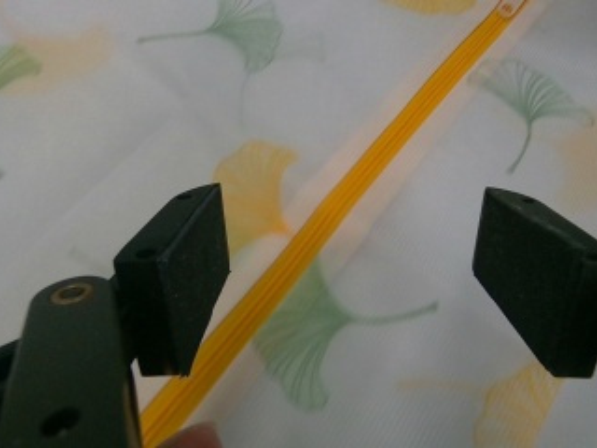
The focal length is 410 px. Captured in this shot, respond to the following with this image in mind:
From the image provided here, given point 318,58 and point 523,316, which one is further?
point 318,58

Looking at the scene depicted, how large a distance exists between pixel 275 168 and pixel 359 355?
0.072 meters

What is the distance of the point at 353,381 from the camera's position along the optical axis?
0.127 metres

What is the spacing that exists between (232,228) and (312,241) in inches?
1.11

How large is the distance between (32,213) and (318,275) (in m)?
0.100

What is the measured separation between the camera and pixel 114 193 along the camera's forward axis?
5.66 inches

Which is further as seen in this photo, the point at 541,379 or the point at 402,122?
the point at 402,122

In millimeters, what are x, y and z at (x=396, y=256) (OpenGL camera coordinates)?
(35, -12, -142)

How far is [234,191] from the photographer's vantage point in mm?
147

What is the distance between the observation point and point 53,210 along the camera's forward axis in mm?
144

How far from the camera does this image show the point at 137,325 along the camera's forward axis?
76 mm

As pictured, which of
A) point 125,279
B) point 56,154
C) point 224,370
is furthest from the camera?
point 56,154

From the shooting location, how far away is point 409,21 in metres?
0.184

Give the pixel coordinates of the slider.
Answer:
[510,6]

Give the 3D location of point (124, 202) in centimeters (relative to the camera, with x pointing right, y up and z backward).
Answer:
(-5.9, 0.7, -14.2)

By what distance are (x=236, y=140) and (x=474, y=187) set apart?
0.094 metres

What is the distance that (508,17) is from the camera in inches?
7.51

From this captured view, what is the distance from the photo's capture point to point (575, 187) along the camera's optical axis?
0.158 meters
